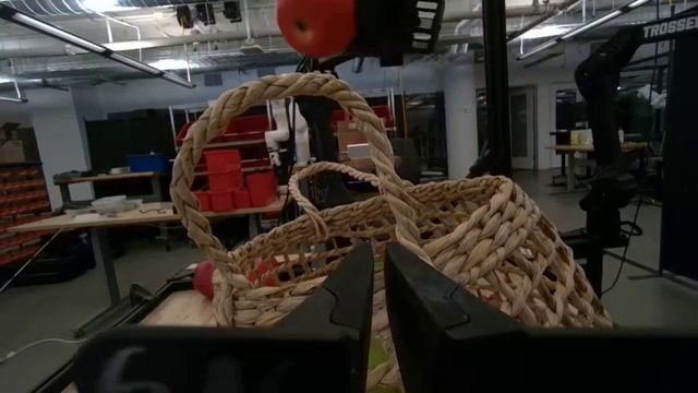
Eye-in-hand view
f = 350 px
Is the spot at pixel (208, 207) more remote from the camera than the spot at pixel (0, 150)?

no

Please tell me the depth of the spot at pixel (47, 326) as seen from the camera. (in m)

2.43

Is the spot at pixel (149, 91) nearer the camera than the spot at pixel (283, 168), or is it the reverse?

spot at pixel (283, 168)

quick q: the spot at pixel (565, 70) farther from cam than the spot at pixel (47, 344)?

yes

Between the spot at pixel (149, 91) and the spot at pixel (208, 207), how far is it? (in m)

3.31

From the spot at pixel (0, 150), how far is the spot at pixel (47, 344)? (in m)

2.31

